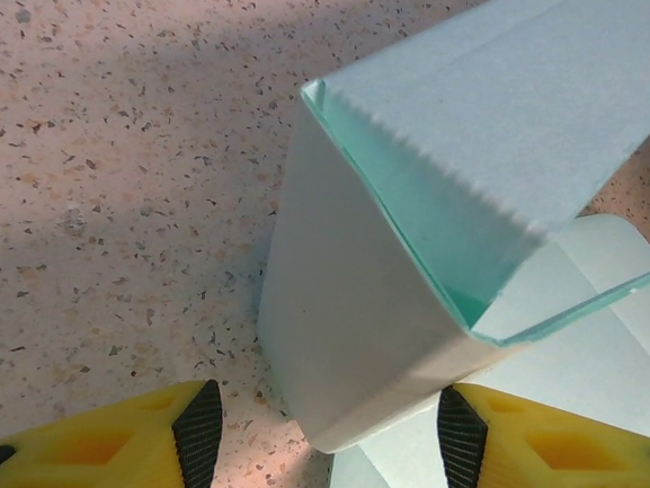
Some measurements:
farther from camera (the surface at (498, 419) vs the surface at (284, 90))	surface at (284, 90)
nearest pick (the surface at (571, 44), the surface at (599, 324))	surface at (571, 44)
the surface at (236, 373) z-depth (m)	0.14
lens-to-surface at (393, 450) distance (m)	0.15
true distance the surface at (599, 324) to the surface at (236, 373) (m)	0.18
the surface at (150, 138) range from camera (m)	0.15
